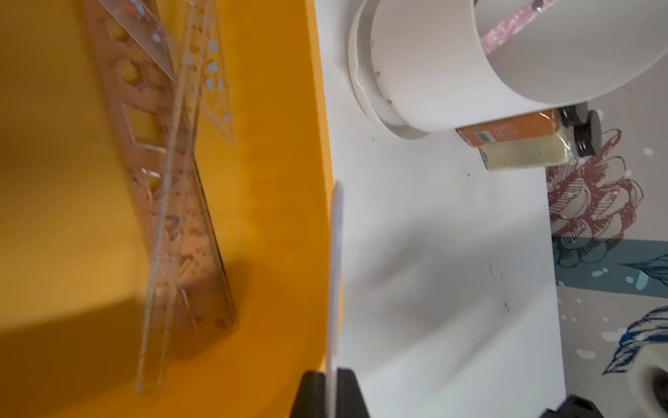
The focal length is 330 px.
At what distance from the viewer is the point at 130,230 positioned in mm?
157

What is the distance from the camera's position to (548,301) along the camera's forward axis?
53.7 cm

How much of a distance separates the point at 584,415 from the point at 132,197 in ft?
0.931

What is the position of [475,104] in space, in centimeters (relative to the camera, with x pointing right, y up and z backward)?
(9.0, 6.2, -21.0)

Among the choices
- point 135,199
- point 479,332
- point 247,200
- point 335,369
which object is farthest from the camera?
point 479,332

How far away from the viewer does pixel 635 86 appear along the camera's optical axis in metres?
0.509

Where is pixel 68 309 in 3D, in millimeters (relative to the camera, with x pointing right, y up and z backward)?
(-113, -40, -142)

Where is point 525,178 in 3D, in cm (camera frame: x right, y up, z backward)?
(27.8, 4.2, -48.8)

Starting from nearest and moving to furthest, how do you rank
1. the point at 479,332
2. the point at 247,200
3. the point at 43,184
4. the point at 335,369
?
1. the point at 335,369
2. the point at 43,184
3. the point at 247,200
4. the point at 479,332

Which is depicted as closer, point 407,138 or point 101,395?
point 101,395

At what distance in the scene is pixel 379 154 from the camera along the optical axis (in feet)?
0.925

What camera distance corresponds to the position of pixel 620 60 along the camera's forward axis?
20.3 centimetres

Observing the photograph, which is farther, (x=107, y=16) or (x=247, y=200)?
(x=247, y=200)

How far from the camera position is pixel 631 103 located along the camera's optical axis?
516mm

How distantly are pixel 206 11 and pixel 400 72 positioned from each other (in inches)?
4.92

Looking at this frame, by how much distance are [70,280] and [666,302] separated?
2.441 ft

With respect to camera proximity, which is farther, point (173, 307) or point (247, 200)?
point (247, 200)

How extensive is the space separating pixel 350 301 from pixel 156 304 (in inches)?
5.46

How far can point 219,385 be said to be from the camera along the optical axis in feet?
0.532

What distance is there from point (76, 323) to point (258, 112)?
123mm

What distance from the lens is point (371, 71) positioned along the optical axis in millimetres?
242

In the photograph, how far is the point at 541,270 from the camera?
52.1cm

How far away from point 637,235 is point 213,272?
656 mm
